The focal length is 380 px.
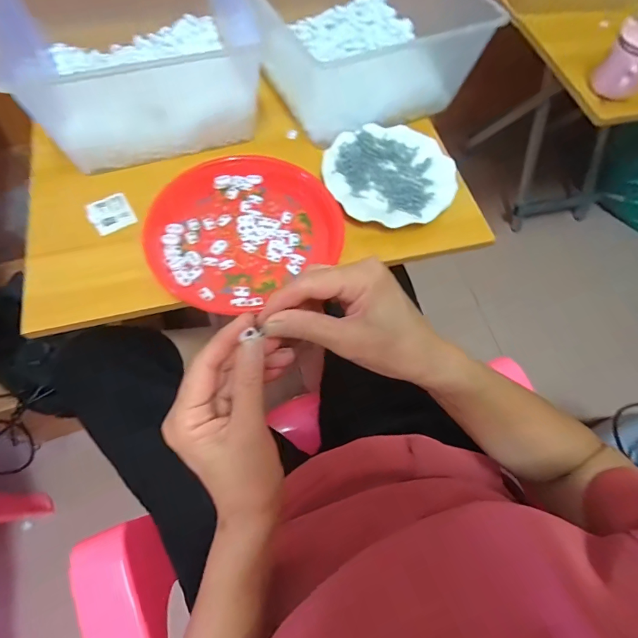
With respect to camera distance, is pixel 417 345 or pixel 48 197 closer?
pixel 417 345

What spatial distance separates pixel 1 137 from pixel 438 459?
3.813 feet

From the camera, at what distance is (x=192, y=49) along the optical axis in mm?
613

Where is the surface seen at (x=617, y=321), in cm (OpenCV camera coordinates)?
(82.2, 0.8, 105.6)

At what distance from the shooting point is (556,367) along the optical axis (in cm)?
118.1

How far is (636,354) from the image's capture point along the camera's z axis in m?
1.031

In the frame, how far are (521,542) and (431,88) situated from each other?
24.25 inches

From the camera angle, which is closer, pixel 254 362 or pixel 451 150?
pixel 254 362

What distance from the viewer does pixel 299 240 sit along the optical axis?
49.7cm

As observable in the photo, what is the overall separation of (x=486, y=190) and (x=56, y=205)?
47.64 inches

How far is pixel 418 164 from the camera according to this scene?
55.7cm

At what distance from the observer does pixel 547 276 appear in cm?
118.1

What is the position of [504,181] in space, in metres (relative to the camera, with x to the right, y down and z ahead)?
(0.554, -0.410, 1.147)

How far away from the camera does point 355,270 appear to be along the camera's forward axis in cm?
25.0

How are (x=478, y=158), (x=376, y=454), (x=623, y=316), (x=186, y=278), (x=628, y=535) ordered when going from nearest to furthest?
(x=628, y=535) → (x=376, y=454) → (x=186, y=278) → (x=623, y=316) → (x=478, y=158)

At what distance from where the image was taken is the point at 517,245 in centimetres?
120.7

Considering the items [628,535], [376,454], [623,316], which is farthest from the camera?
[623,316]

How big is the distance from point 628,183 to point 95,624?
1453 millimetres

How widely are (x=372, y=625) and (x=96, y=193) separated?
0.582 m

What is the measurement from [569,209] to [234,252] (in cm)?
113.5

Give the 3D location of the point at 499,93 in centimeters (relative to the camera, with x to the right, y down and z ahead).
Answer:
(49.0, -61.1, 104.0)

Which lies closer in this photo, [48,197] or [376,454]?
[376,454]

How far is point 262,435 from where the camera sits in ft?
0.808
